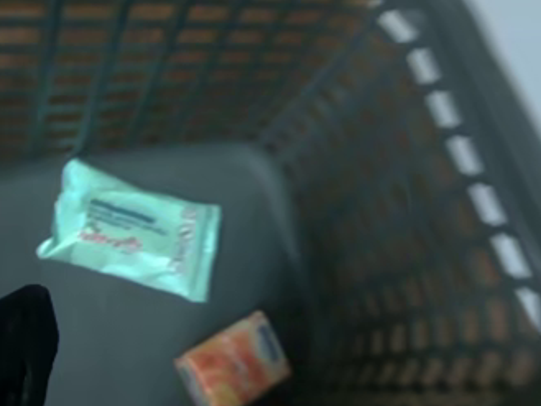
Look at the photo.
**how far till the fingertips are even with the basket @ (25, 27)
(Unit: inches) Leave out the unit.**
8.2

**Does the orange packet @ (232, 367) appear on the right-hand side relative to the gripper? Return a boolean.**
false

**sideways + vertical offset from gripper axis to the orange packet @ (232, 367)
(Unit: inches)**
left by 2.1, down by 10.3

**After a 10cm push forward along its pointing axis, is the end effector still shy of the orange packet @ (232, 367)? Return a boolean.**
true

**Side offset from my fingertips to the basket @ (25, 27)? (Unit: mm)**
left by 149

